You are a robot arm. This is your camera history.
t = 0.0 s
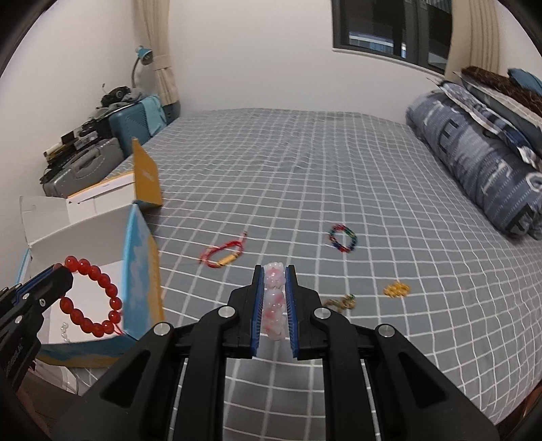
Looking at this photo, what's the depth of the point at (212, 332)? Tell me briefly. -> About 0.063 meters.
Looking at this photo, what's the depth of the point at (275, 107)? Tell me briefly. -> Its depth is about 1.074 meters.
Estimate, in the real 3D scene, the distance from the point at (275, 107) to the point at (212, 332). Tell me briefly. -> Roughly 1.223 meters.
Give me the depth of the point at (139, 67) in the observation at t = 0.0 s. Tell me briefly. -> About 0.871 meters.
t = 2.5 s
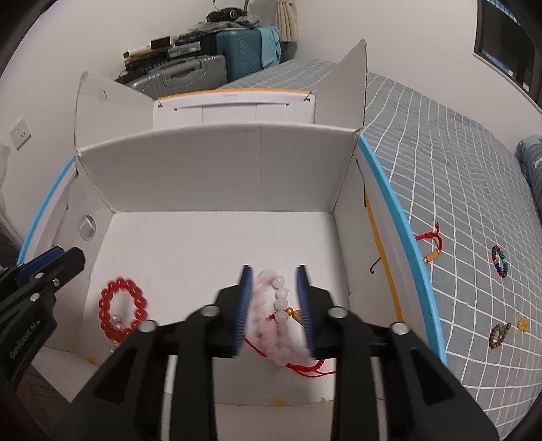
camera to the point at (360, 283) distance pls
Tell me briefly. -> Its depth is about 0.174 meters.
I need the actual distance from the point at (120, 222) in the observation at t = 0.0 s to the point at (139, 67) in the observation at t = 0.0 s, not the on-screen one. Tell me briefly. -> Best guess: 1.334 meters.
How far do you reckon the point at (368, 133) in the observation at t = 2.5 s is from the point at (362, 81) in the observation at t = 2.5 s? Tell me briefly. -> Close to 0.345 meters.
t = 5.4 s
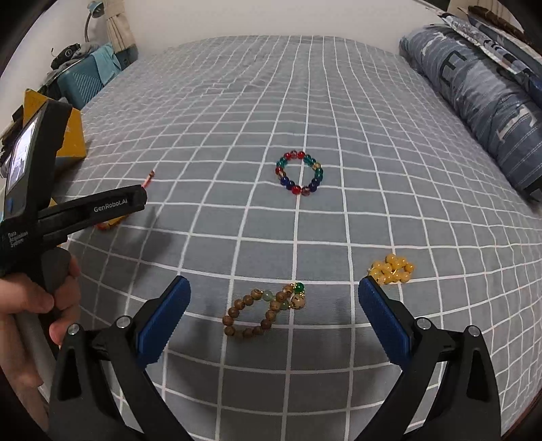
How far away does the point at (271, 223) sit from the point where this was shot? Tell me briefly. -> Around 0.197 meters.
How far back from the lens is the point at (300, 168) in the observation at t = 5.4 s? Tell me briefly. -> 0.246 meters, roughly.
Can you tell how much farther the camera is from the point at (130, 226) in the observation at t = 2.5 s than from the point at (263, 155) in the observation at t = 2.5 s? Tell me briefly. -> Something like 0.043 meters.
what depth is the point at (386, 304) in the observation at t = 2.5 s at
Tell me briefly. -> Looks like 0.126 meters.
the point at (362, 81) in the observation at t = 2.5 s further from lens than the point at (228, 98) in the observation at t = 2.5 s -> no
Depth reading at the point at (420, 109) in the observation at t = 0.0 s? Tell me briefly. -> Roughly 0.771 meters from the viewpoint.
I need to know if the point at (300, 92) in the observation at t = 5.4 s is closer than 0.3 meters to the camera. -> no
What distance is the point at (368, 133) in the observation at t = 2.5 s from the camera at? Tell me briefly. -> Maybe 0.465 meters.
